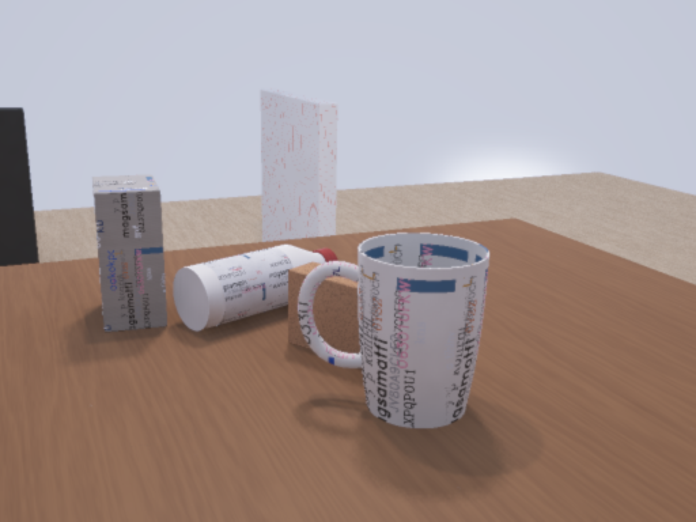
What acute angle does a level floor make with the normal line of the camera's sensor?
around 17°

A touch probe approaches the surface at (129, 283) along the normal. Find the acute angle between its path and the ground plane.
around 0°

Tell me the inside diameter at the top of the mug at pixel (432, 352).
around 78 mm

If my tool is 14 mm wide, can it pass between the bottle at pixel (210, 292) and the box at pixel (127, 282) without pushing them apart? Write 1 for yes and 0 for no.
0

